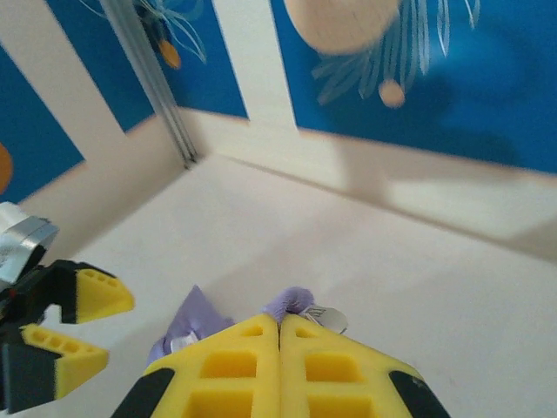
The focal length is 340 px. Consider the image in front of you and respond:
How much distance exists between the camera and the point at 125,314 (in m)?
0.575

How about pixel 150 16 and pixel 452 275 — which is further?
pixel 150 16

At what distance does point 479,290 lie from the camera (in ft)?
1.529

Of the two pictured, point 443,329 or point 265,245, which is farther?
point 265,245

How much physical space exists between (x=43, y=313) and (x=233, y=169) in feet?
1.830

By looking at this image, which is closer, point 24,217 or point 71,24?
point 24,217

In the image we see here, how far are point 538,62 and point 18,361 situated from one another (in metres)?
0.538

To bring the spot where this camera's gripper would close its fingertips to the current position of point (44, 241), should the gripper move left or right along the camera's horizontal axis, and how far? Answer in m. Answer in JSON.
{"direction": "left", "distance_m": 0.189}

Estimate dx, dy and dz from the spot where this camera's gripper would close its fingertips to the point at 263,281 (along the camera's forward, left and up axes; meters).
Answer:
(0.468, 0.024, -0.085)

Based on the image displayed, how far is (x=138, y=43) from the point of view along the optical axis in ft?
2.467

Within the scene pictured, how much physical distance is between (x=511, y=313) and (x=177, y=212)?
619mm

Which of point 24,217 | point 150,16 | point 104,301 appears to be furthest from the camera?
point 150,16

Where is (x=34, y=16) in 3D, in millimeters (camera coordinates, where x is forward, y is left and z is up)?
(618, 442, 350)

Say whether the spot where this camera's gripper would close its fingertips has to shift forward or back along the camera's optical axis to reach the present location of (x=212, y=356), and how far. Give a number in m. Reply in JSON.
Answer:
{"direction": "back", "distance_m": 0.023}

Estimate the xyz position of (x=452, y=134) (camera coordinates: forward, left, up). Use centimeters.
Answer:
(46.6, -24.0, 10.2)

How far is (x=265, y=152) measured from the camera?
0.755 metres

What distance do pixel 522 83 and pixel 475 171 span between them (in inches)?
5.24

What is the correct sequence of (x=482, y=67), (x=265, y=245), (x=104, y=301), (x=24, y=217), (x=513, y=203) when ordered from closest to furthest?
(x=24, y=217)
(x=104, y=301)
(x=482, y=67)
(x=513, y=203)
(x=265, y=245)

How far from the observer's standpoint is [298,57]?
1.766 ft

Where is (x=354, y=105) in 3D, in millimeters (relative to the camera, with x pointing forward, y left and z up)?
(534, -122, 161)

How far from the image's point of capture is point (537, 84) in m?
0.370

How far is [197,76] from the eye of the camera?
28.80 inches

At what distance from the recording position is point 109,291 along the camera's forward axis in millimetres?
344

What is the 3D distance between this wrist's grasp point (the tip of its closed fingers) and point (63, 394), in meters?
0.244

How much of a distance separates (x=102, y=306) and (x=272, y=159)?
48.9cm

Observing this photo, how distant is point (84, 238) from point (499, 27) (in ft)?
2.824

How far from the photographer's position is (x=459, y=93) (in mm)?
425
